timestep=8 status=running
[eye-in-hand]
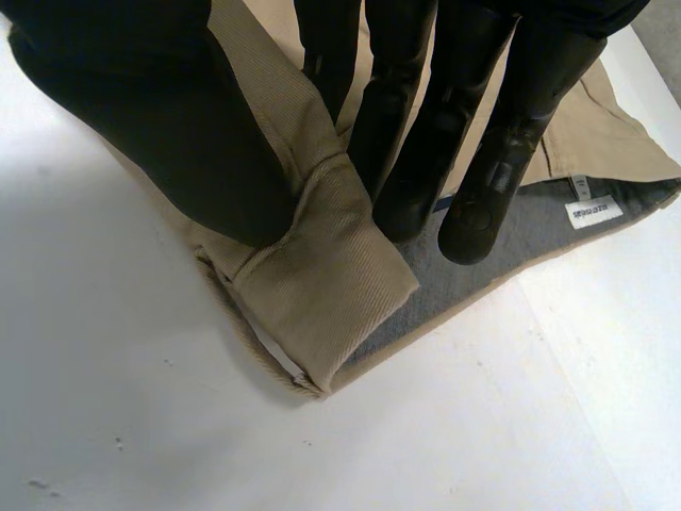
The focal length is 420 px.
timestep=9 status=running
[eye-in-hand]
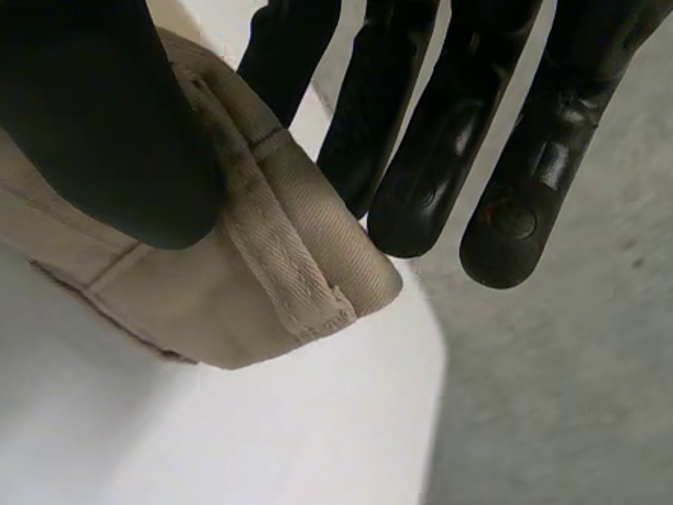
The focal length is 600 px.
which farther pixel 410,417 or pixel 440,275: pixel 440,275
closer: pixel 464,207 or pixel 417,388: pixel 417,388
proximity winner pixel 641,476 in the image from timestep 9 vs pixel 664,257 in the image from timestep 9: pixel 664,257 in the image from timestep 9
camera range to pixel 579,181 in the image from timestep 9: 0.588 m
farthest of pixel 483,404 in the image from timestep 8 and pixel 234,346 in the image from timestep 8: pixel 483,404 in the image from timestep 8
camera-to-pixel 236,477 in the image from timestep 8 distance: 0.123 m
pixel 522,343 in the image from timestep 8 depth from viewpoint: 0.198 m
